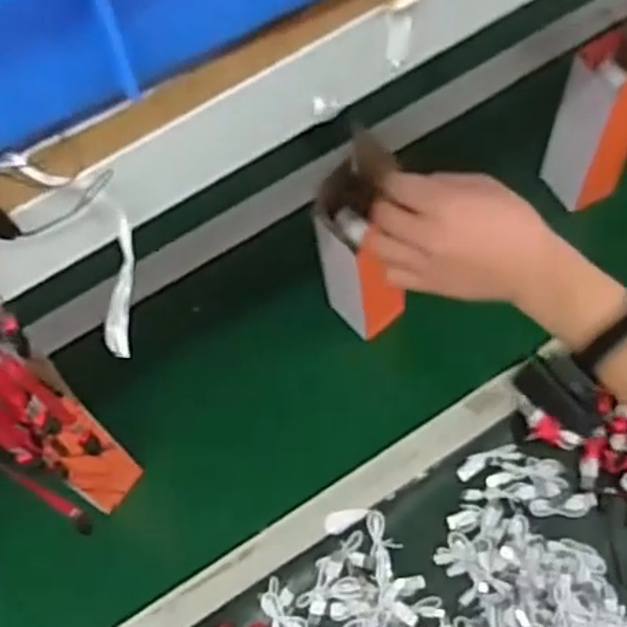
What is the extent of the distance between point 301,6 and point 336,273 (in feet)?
1.679

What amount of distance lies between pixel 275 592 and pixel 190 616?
95 millimetres

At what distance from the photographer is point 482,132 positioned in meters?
1.022

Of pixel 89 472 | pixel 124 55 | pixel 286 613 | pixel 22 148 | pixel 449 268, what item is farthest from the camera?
pixel 89 472

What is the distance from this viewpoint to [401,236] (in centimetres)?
59.0

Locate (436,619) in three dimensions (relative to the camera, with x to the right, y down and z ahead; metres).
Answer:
(0.116, 0.288, 0.701)

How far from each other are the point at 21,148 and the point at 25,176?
1.0 cm

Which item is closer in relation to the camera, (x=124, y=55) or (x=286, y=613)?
(x=124, y=55)

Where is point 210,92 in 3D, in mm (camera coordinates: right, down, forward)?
(-38, -80, 317)

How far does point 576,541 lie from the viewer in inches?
28.17

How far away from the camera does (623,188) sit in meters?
1.071

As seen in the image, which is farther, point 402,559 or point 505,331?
point 505,331

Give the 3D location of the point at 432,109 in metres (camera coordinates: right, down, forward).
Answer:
(0.143, -0.235, 0.987)

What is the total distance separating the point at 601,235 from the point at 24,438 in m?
0.874

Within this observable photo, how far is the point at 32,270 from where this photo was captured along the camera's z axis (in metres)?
0.324

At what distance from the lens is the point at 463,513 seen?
29.64 inches

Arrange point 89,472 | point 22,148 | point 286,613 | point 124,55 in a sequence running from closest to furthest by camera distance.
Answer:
point 124,55 < point 22,148 < point 286,613 < point 89,472

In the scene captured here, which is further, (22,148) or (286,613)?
(286,613)

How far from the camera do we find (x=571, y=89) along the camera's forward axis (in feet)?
2.714

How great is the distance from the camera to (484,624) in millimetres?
671

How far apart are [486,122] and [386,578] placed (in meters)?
0.583

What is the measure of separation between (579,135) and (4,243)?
0.681 meters

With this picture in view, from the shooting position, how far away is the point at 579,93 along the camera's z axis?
2.686 ft
